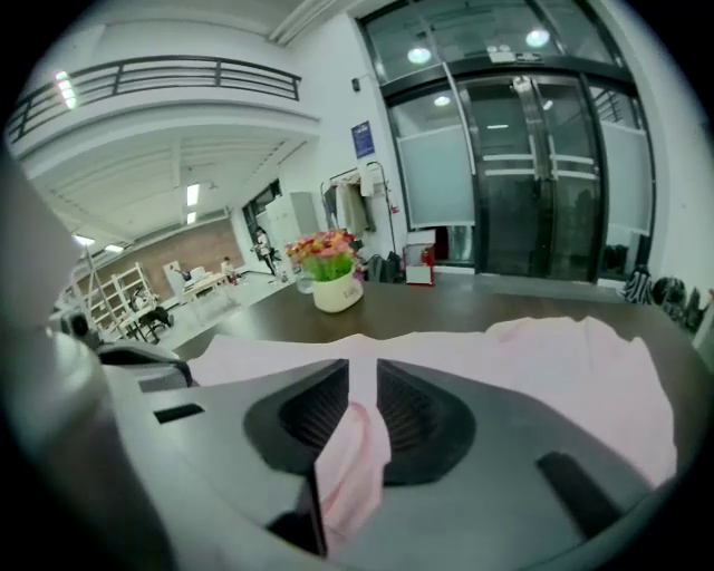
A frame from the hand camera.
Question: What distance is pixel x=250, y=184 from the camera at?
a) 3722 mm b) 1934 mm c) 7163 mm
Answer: a) 3722 mm

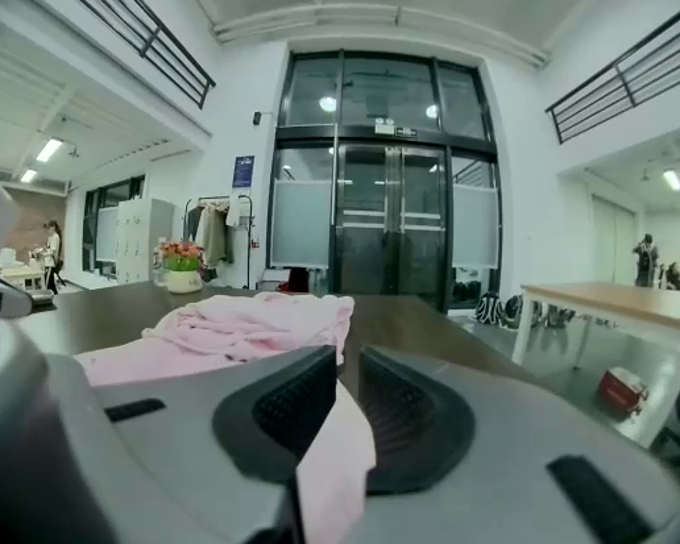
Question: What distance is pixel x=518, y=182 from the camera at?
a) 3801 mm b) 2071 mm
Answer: b) 2071 mm

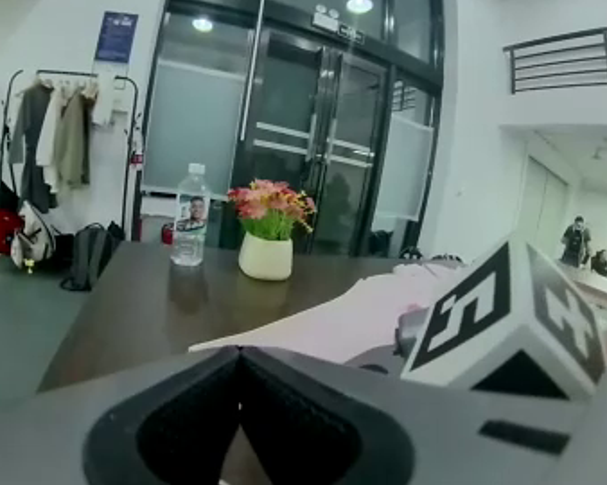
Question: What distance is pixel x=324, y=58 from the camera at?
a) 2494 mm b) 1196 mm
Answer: a) 2494 mm

